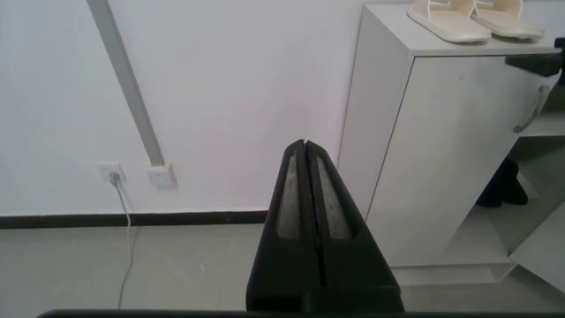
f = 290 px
How much farther from the camera is the spot at (232, 239) than the spot at (365, 110)?
35.0 centimetres.

What's the distance to the spot at (359, 71) from the camera position?
58.0 centimetres.

Can you measure the spot at (359, 71) to the spot at (365, 110)?
8.6 centimetres.

closer to camera: the spot at (438, 36) or the spot at (92, 26)?
The spot at (438, 36).

What's the 3D distance the spot at (438, 36) to the spot at (92, 26)?
62.0 centimetres.

Distance, the spot at (211, 223) to the spot at (232, 239)?
9.1 centimetres.

checking depth order, the spot at (446, 259) or the spot at (211, 223) nearer the camera?
The spot at (446, 259).

